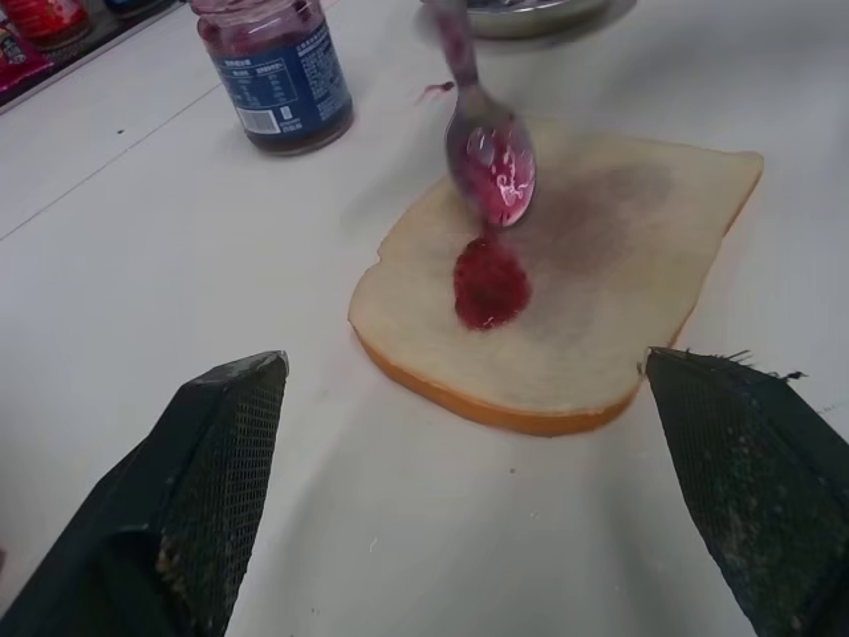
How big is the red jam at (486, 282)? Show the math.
Real span ≈ 2.7 cm
Edge pixels: (454, 307), (517, 259)
Span in pixels = √((517 − 454)² + (307 − 259)²) = 79 px
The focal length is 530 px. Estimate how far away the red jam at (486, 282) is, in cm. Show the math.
Distance = focal length × real span ÷ span in pixels = 530 × 2.7 ÷ 79 = 18.1 cm
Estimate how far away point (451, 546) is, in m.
0.14
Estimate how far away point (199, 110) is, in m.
0.33
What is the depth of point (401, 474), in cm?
15.0
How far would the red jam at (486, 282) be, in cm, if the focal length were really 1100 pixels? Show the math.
Distance = focal length × real span ÷ span in pixels = 1100 × 2.7 ÷ 79 = 37.6 cm
